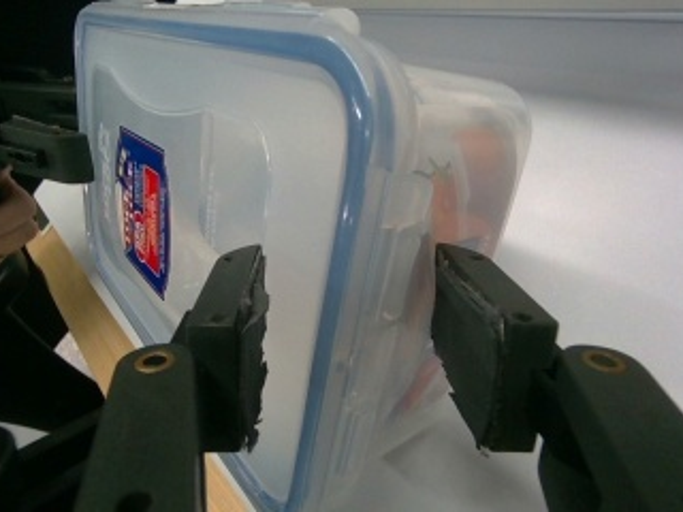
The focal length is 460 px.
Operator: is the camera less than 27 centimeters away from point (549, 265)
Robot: yes
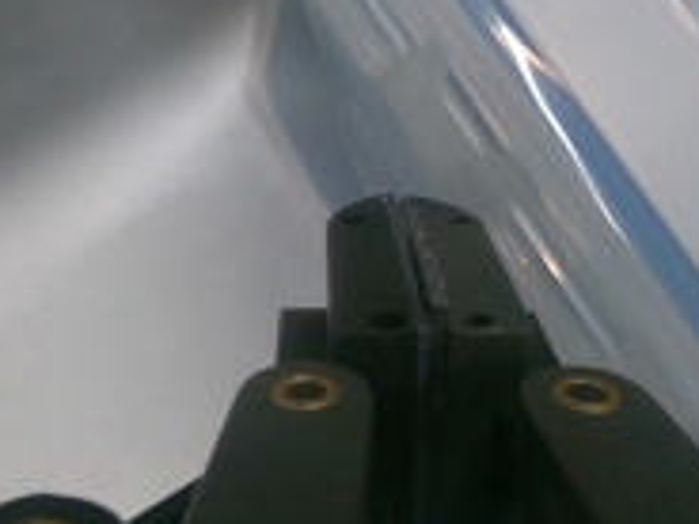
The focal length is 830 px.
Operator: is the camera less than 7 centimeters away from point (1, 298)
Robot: no
